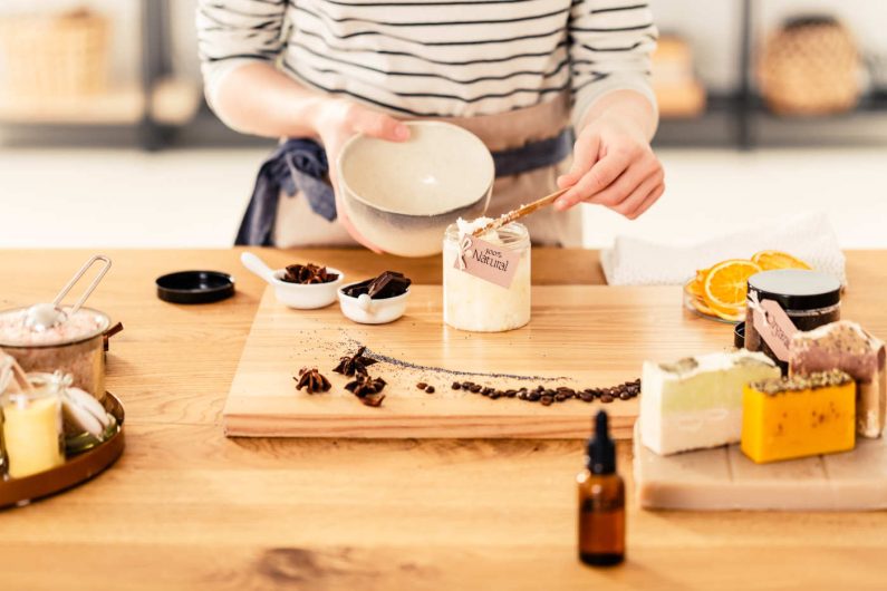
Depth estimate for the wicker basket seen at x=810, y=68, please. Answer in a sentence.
In this image, the depth of the wicker basket seen at x=810, y=68 is roughly 4.30 m.
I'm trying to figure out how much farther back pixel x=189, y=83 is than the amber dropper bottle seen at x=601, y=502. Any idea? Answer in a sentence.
The offset in depth of pixel x=189, y=83 relative to the amber dropper bottle seen at x=601, y=502 is 3.32 m.
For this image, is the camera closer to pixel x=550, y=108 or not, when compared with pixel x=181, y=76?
Yep
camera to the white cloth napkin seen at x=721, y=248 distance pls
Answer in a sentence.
The scene depth at the white cloth napkin seen at x=721, y=248 is 1.82 m.
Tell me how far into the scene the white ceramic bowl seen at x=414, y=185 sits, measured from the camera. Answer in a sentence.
The estimated depth of the white ceramic bowl seen at x=414, y=185 from the camera is 1.78 m.
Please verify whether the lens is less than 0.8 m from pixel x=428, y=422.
Nope
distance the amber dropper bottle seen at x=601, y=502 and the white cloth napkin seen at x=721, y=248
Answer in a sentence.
From the amber dropper bottle seen at x=601, y=502 to the white cloth napkin seen at x=721, y=248 it is 0.62 m.
